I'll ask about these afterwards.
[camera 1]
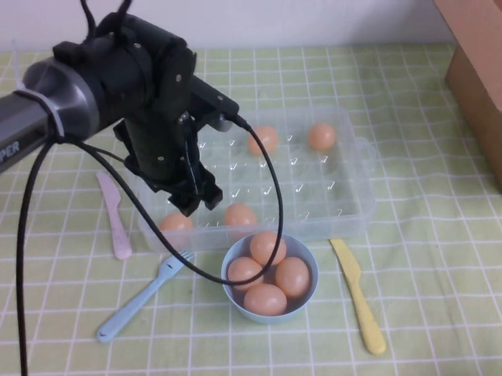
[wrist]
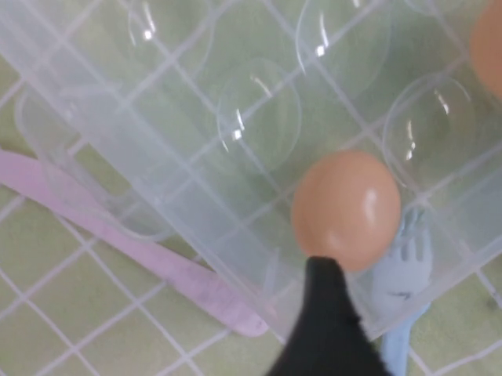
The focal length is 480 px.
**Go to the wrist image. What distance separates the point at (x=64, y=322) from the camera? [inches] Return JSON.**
{"answer_in": 10.5}

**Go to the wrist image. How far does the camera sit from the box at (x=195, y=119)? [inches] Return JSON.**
{"answer_in": 9.0}

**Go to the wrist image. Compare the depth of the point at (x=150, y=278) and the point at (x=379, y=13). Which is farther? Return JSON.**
{"answer": "point at (x=150, y=278)"}

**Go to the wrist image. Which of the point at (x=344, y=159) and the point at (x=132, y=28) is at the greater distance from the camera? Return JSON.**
{"answer": "point at (x=132, y=28)"}

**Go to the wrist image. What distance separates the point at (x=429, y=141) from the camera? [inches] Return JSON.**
{"answer_in": 8.3}

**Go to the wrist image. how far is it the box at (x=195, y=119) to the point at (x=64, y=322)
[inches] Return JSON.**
{"answer_in": 5.4}

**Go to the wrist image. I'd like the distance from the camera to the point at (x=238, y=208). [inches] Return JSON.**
{"answer_in": 9.2}

